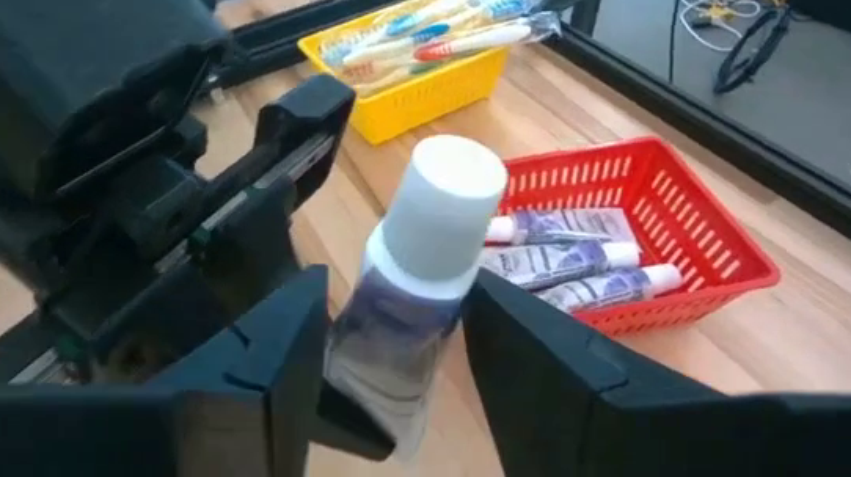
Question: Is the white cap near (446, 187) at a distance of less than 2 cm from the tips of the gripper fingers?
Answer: nope

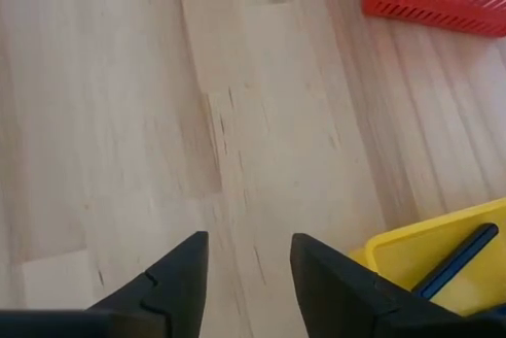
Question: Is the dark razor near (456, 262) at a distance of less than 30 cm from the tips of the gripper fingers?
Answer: yep

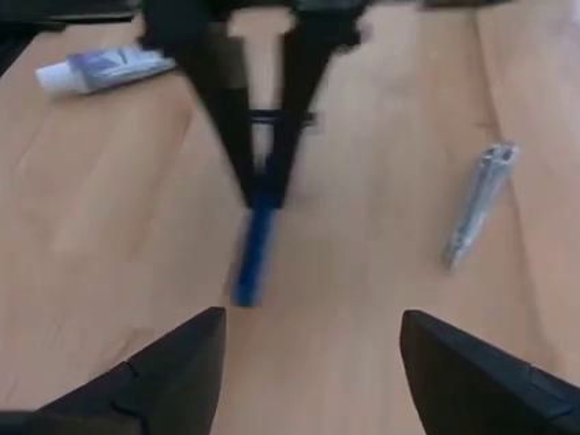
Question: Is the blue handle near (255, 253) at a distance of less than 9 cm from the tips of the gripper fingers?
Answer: yep

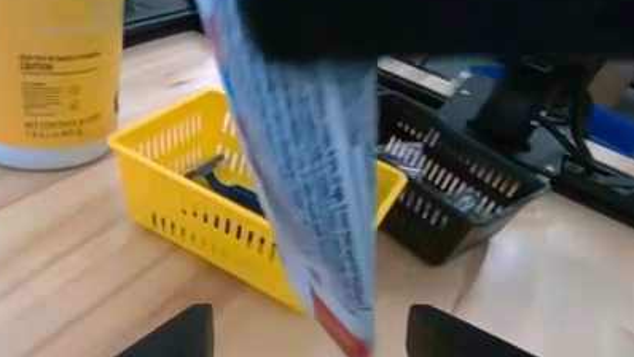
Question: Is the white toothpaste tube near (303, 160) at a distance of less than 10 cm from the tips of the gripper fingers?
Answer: yep

